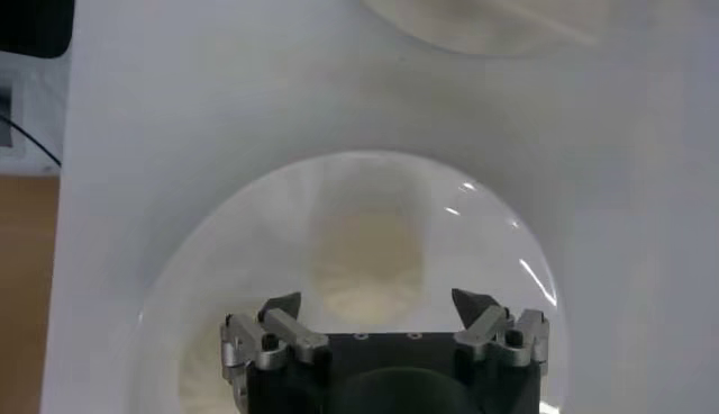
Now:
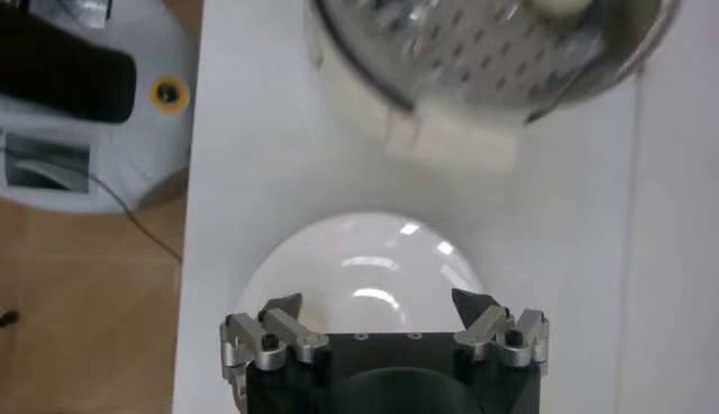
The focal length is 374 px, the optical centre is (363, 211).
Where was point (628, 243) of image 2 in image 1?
out of view
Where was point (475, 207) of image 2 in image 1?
[533, 149]
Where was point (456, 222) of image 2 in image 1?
[504, 170]
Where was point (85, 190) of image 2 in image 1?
[9, 144]
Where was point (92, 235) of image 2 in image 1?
[33, 203]
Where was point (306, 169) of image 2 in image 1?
[269, 72]
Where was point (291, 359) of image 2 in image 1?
on the gripper
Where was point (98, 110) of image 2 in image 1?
[18, 36]
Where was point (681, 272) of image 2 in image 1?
out of view
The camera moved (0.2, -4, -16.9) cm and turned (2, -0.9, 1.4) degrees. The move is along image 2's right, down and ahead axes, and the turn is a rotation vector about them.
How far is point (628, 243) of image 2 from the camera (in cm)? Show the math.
In image 1: out of view, so can't triangulate
Depth by eye ≈ 52.1 cm
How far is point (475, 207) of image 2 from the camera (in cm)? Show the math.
In image 1: (533, 149)
Lens distortion: small
With the camera's turn undone = (533, 149) rotated by (-2, 0.9, -1.4) degrees = (538, 158)
Shift in x = 538 - 475 = 63 px
Pixels from centre = 538 - 363 = 175 px
Depth = (focal length * move right - pixels from centre * move ahead) / shift = (374 * 0.2 - 175 * (-16.9)) / 63 = (74.8 - (-2957.5)) / 63 = 3032.3 / 63 = 48.1 cm
